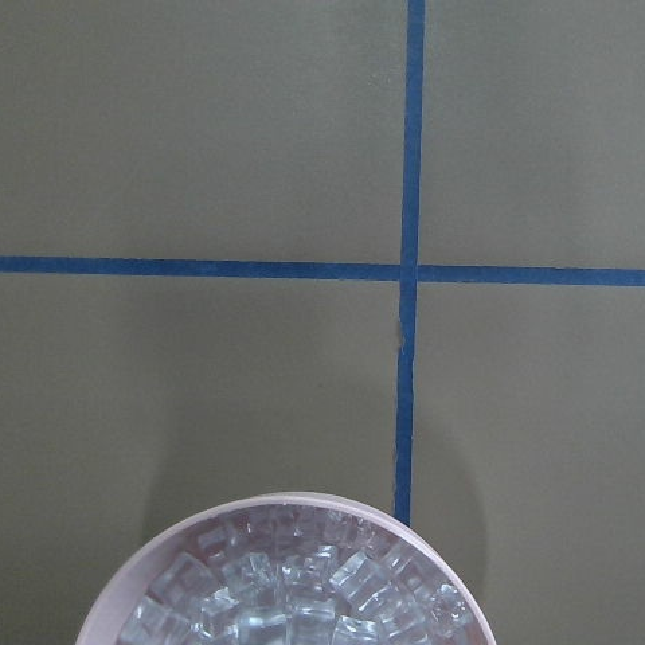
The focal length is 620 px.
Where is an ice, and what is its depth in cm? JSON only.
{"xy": [187, 581], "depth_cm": 32.6}
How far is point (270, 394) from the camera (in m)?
0.38
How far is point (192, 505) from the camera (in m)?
0.38
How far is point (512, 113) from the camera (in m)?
0.38
